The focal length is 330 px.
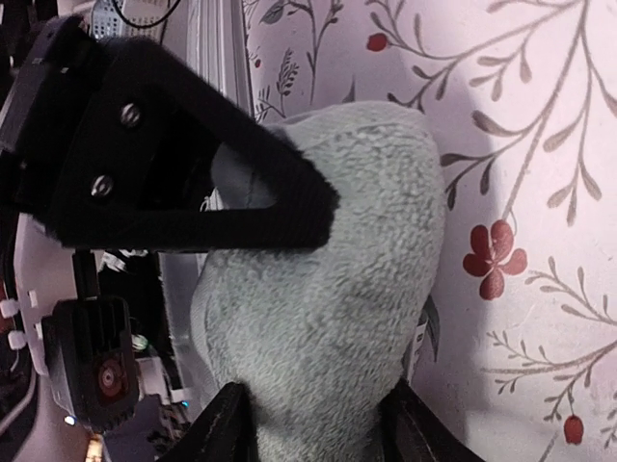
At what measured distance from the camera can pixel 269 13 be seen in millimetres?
164

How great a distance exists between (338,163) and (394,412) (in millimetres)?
68

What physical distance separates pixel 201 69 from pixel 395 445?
13.18 inches

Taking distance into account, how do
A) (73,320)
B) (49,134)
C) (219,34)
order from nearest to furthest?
1. (49,134)
2. (73,320)
3. (219,34)

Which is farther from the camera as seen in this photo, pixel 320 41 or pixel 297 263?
pixel 320 41

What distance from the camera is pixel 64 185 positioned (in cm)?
6.8

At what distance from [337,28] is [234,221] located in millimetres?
90

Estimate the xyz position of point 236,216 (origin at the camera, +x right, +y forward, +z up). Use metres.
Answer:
(-0.018, 0.080, 0.003)

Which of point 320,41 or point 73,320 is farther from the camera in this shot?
point 320,41

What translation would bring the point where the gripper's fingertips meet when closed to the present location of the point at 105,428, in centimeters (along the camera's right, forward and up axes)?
(-8.1, 0.1, -2.6)

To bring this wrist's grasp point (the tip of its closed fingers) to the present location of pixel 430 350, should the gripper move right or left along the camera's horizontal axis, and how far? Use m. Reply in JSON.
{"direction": "right", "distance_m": 0.034}

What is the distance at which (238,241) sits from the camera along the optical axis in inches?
3.15

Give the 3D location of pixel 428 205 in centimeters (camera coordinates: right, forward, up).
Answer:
(2.7, 7.2, 0.5)

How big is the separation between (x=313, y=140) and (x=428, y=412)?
0.251 feet

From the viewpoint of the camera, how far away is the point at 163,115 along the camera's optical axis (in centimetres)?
8.3

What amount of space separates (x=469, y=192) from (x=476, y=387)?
52 mm

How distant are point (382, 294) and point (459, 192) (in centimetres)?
3.3

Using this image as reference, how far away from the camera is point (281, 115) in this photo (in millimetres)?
155

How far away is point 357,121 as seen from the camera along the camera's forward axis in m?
0.079

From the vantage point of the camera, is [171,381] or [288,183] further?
[171,381]

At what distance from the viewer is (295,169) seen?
8.0 centimetres

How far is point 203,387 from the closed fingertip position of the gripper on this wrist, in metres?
0.361

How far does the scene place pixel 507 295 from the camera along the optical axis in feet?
0.222

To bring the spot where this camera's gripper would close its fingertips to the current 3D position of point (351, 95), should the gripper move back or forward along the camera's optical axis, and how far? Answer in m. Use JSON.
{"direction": "forward", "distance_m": 0.018}

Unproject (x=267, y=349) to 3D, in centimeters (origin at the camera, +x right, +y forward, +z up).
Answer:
(-1.1, 8.0, -3.1)

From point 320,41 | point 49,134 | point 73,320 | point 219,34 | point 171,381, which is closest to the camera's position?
point 49,134

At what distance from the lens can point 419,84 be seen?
3.36 inches
